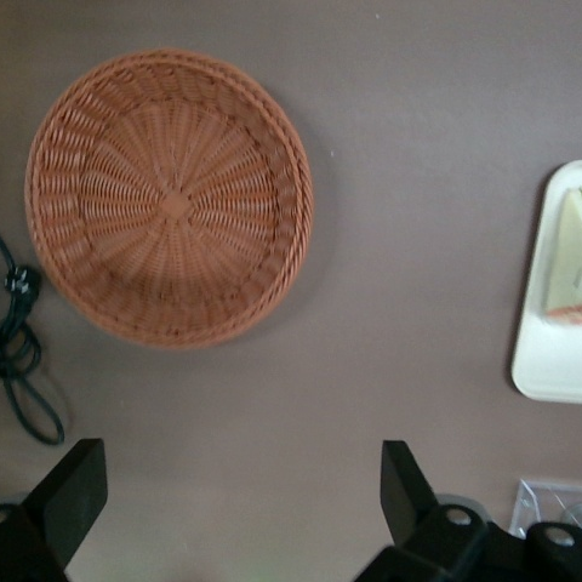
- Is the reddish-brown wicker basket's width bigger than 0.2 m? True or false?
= True.
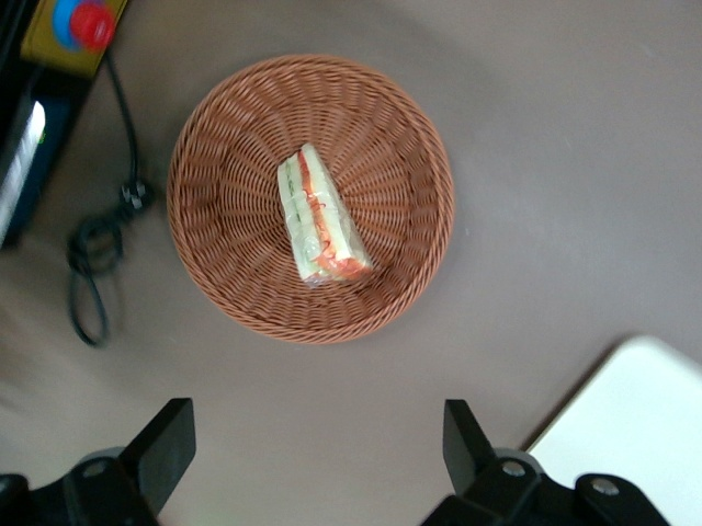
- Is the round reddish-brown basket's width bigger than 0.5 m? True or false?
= False.
